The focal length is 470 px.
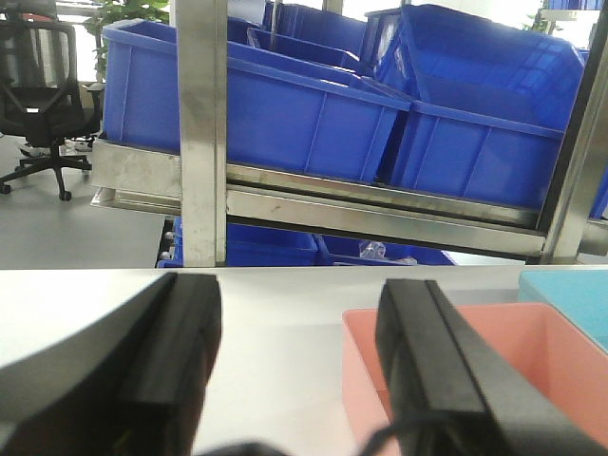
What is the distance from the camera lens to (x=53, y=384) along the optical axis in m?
0.07

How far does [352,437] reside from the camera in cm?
45.6

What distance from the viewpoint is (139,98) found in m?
0.68

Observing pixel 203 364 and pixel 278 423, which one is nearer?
pixel 203 364

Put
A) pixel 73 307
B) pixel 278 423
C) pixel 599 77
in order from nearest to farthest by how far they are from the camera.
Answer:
1. pixel 278 423
2. pixel 73 307
3. pixel 599 77

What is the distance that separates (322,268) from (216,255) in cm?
16.9

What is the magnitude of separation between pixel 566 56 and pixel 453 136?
0.43m

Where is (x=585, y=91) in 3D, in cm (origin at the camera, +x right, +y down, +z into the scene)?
(45.4, -18.1, 73.4)

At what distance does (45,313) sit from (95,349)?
0.58m

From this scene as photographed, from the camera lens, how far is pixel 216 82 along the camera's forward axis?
0.61m

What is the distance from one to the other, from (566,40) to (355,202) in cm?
59.7

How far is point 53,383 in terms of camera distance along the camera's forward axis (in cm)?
6.7

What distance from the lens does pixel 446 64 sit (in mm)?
1086

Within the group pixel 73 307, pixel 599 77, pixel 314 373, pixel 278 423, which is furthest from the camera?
pixel 599 77

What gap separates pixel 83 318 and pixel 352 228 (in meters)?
0.41

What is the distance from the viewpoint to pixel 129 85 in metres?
0.67

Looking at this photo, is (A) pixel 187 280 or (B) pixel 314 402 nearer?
(A) pixel 187 280

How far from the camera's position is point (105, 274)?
67.1cm

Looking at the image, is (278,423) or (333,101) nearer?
(278,423)

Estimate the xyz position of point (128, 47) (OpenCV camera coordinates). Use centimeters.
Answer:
(-22.6, -21.9, 64.5)

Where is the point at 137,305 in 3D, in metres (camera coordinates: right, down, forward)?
(-0.031, 0.020, 0.094)

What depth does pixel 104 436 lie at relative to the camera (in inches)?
2.88

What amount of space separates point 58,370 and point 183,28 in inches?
22.65
